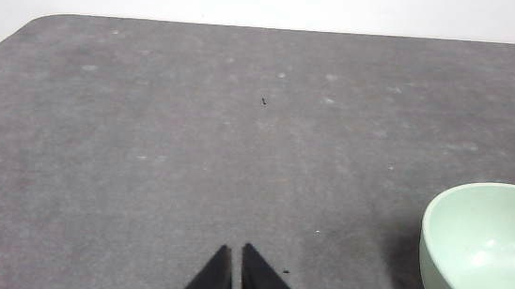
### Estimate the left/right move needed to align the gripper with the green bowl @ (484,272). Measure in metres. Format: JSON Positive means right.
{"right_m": 0.156}

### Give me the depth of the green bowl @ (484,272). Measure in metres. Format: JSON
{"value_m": 0.272}

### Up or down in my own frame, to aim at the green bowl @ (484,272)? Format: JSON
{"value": "down"}

